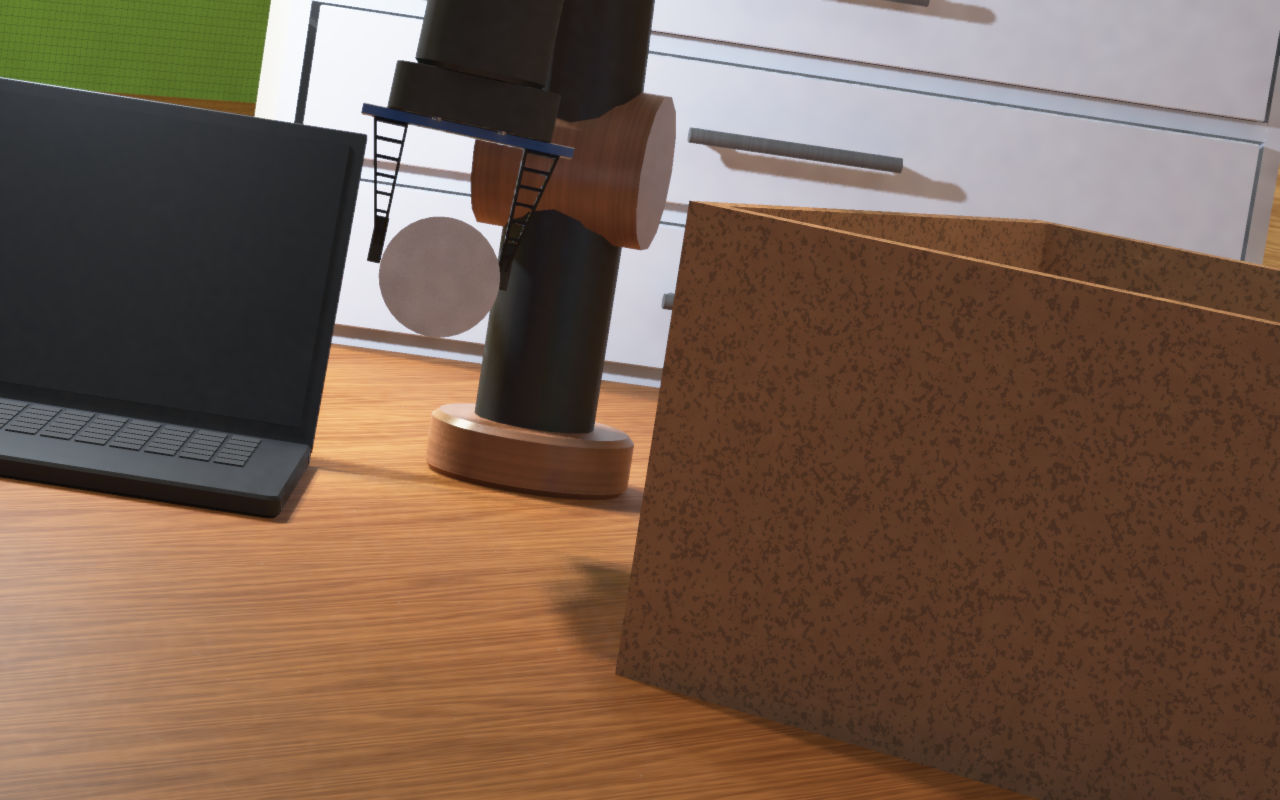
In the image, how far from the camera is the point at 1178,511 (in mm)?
1864

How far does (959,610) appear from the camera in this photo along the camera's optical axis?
193.0 cm

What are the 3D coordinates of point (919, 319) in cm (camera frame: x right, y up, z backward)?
(12.2, 3.5, -194.1)

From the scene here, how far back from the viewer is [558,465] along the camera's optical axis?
2559 mm

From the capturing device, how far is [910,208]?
3.181 metres

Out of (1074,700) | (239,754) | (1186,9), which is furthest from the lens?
(1186,9)

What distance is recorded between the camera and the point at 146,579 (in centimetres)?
209.8

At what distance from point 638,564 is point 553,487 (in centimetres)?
52.9

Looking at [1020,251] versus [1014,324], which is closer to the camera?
[1014,324]

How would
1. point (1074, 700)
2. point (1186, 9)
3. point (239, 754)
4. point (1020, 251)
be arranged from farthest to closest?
1. point (1186, 9)
2. point (1020, 251)
3. point (1074, 700)
4. point (239, 754)

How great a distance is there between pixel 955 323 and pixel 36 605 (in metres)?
0.429

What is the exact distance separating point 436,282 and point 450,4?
16.8cm

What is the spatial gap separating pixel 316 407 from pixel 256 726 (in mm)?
754

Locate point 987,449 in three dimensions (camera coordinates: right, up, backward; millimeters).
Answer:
(150, -21, -1921)

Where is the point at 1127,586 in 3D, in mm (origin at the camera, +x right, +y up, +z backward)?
(205, -79, -1879)

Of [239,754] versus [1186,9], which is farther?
[1186,9]

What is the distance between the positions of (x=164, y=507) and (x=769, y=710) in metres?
0.453

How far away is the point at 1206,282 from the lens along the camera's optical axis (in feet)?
7.165

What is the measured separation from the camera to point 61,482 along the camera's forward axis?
91.63 inches

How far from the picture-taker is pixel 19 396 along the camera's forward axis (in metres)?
2.537

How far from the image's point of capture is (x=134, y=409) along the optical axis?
2.539 meters

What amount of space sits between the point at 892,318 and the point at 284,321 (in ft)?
2.259
